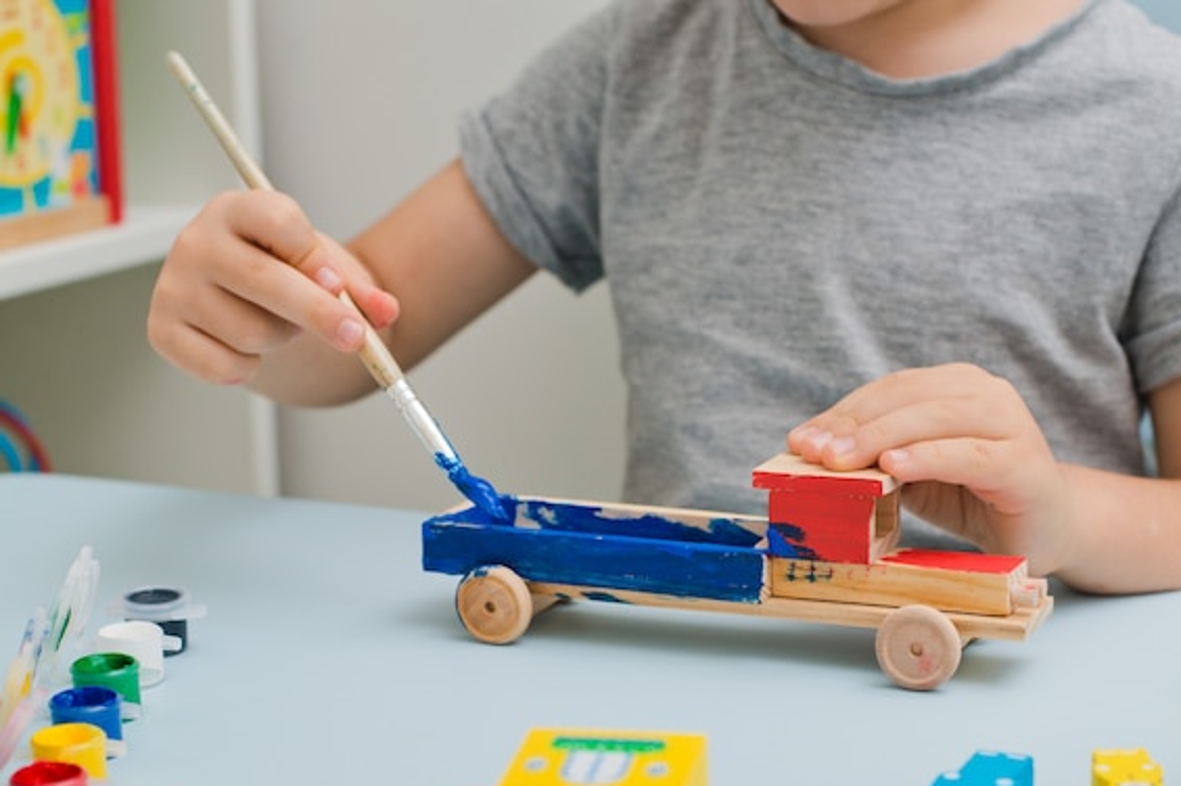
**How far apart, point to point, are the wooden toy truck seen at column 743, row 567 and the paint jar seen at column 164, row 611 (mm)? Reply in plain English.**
The distance is about 210 millimetres.

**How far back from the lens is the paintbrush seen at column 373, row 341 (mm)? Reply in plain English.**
Approximately 1088 millimetres.

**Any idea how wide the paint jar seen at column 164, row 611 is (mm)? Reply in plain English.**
Best guess: 30 millimetres.

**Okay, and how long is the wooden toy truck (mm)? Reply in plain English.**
I'd put the wooden toy truck at 223 millimetres.

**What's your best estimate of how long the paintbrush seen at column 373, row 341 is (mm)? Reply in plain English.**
Looks like 216 millimetres.

